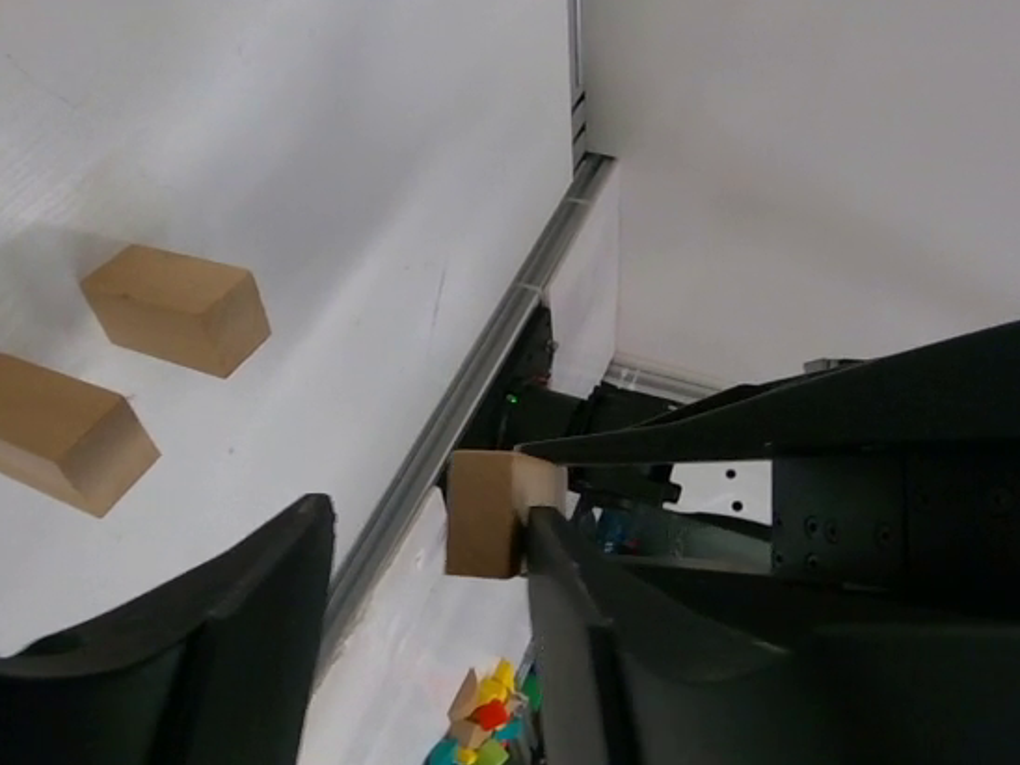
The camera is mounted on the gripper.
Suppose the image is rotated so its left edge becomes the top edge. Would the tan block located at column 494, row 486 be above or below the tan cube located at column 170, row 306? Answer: Below.
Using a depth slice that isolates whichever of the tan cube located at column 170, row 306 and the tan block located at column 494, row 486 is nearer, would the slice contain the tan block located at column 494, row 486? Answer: Yes.
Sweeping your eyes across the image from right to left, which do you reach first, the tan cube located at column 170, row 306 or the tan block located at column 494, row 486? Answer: The tan block.
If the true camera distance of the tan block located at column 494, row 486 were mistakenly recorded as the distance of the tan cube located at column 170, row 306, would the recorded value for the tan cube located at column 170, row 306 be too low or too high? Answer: Too low.
